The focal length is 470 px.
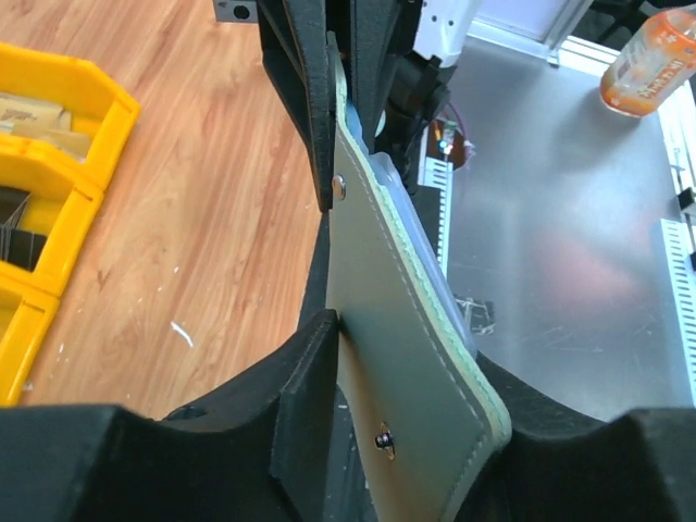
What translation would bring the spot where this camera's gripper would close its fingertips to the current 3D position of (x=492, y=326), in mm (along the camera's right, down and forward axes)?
(160, 58, 396)

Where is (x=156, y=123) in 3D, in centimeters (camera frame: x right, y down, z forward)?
(-23.0, -16.6, 58.7)

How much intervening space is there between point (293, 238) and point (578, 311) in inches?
14.46

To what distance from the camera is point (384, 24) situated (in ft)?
0.443

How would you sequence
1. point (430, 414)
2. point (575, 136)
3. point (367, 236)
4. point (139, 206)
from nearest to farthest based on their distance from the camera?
point (430, 414) < point (367, 236) < point (139, 206) < point (575, 136)

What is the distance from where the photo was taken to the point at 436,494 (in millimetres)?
94

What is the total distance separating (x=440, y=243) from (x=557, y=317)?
0.172 m

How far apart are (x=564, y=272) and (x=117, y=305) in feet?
1.732

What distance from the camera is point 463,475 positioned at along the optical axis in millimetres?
80

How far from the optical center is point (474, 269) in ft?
1.888

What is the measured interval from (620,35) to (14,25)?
248.9 centimetres

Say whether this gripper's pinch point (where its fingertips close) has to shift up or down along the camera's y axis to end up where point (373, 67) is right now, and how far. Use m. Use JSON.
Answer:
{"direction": "up", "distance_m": 0.077}

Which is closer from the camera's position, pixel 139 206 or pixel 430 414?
pixel 430 414

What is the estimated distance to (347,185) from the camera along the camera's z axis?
0.124 metres

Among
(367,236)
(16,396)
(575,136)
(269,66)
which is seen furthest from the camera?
(575,136)

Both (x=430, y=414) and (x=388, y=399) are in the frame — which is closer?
(x=430, y=414)

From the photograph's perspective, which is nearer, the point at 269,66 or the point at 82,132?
the point at 269,66

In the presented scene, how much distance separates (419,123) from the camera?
0.576 m

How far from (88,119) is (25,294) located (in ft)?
0.788

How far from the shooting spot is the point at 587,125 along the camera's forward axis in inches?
28.85

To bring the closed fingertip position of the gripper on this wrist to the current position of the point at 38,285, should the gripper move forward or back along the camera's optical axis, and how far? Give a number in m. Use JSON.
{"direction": "forward", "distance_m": 0.288}

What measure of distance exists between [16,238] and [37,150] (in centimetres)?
8.5

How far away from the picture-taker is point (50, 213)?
0.507 m

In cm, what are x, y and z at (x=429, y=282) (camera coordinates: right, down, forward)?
(1.6, 0.4, 9.3)

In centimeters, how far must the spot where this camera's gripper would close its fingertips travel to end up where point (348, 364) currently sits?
1.7

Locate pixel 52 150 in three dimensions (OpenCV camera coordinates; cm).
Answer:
(-27.7, -10.4, 46.4)

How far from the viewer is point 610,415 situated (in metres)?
0.521
